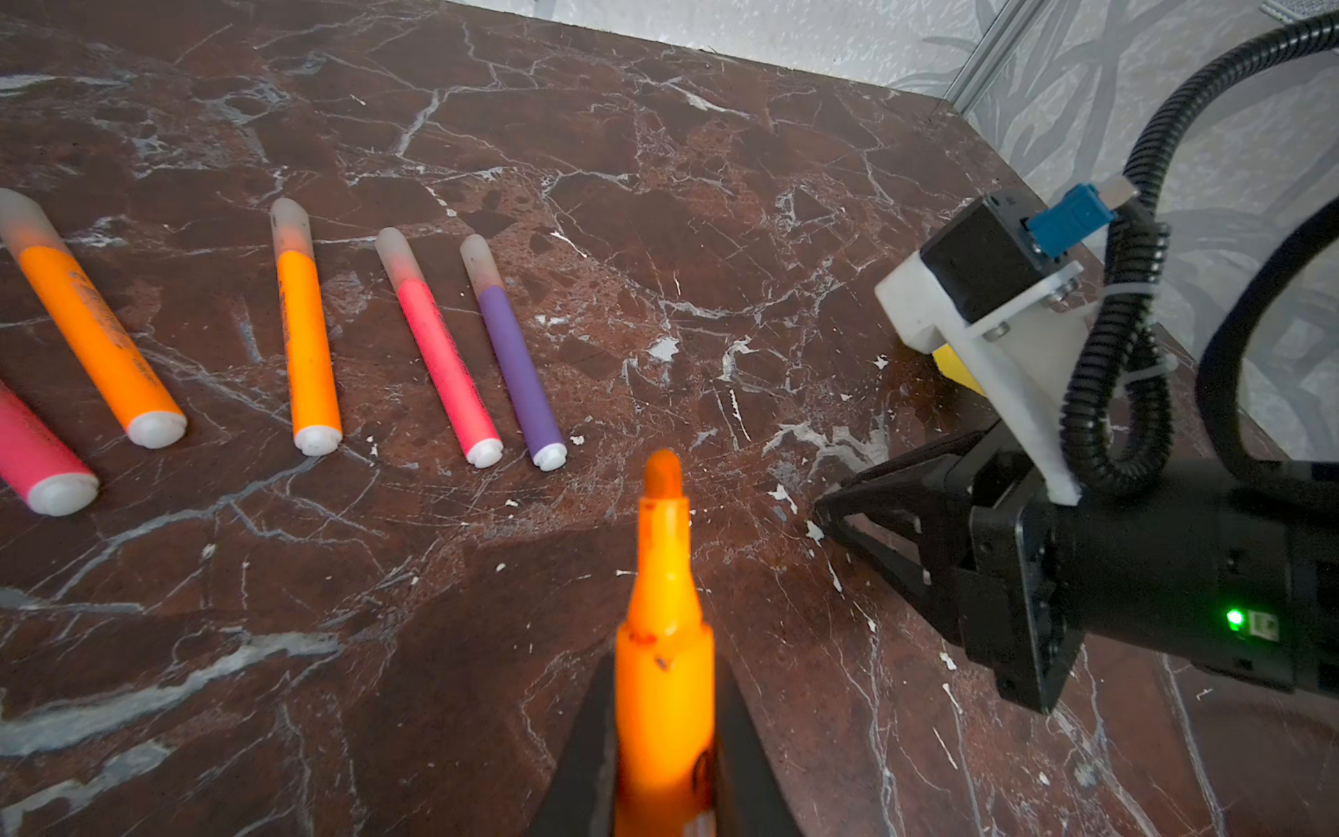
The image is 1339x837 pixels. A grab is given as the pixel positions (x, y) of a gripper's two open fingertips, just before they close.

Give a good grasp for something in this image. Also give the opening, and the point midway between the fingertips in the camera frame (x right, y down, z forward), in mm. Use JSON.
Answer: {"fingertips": [[257, 329], [354, 317]], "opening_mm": 37, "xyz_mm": [-165, -40, 215]}

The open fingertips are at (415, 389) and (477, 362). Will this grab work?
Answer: Yes

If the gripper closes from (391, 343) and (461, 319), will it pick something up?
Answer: Yes

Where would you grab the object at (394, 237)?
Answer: [[393, 357], [471, 336]]

